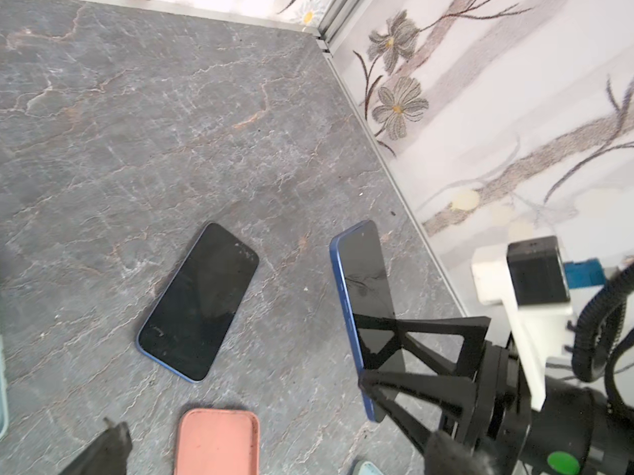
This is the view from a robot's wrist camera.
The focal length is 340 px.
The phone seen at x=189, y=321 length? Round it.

Approximately 14 centimetres.

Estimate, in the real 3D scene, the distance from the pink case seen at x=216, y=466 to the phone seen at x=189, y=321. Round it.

That's roughly 12 centimetres.

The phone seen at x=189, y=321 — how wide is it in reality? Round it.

7 centimetres

